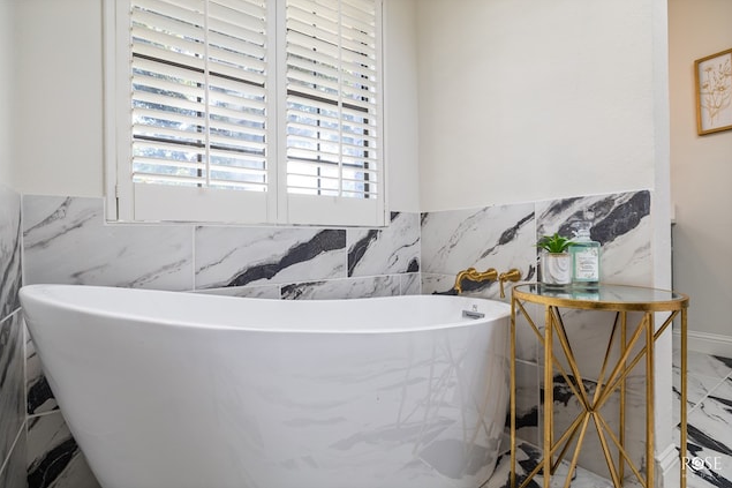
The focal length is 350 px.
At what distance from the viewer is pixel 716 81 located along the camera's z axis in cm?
215

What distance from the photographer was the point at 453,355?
961 millimetres

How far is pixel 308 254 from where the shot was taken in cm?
162

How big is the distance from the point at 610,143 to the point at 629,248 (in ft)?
1.16

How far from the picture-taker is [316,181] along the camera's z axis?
1.71 m

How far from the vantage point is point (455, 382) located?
0.97 meters

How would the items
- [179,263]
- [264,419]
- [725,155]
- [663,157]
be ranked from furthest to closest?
1. [725,155]
2. [179,263]
3. [663,157]
4. [264,419]

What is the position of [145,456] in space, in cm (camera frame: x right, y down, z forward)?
(-48, 47, 78)

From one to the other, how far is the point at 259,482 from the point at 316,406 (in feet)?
0.72

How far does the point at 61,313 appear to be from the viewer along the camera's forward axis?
71 centimetres

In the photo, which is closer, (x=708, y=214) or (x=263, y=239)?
(x=263, y=239)

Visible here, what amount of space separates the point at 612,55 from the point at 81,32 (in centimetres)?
179

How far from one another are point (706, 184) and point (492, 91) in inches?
66.8

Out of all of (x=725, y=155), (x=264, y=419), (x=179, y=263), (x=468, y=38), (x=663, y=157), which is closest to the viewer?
(x=264, y=419)

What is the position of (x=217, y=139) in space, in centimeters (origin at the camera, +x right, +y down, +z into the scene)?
(-60, -42, 142)

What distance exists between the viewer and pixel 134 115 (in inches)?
51.0

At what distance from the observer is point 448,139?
5.83 feet

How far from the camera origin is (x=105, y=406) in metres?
0.75

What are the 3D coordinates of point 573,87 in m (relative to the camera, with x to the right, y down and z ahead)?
(0.75, -0.56, 1.28)

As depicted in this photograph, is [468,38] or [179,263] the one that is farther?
[468,38]

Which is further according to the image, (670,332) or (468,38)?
(468,38)

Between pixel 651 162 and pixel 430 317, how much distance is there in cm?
98

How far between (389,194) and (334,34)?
0.81 meters
